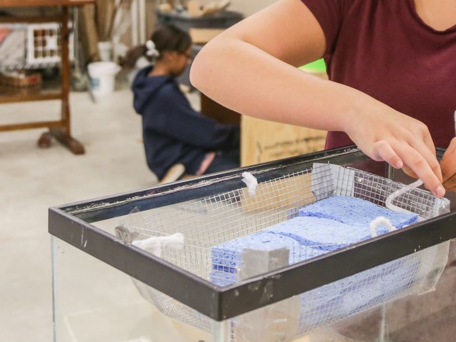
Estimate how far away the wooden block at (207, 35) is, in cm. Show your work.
Endpoints: (189, 29), (225, 29)
True span ~ 24.4 cm
Span in the image = 225 - 189 = 36 px
Focal length ~ 870 px
Distance from the camera = focal length * true span / span in the image = 870 * 24.4 / 36 = 589.7 cm
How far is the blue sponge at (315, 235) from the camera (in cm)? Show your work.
Endpoints: (263, 230), (368, 237)
True span ~ 10.8 cm
Span in the image = sqrt((368 - 263)**2 + (237 - 230)**2) = 105 px
Distance from the camera = focal length * true span / span in the image = 870 * 10.8 / 105 = 89.5 cm
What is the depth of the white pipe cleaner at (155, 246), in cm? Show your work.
Endpoints: (131, 244), (184, 237)
True span ~ 5.1 cm
Span in the image = sqrt((184 - 131)**2 + (244 - 237)**2) = 53 px
Distance from the camera = focal length * true span / span in the image = 870 * 5.1 / 53 = 83.7 cm
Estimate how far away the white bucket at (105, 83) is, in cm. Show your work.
Endpoints: (102, 61), (102, 100)
True span ~ 28.9 cm
Span in the image = 100 - 61 = 39 px
Distance from the camera = focal length * true span / span in the image = 870 * 28.9 / 39 = 644.7 cm
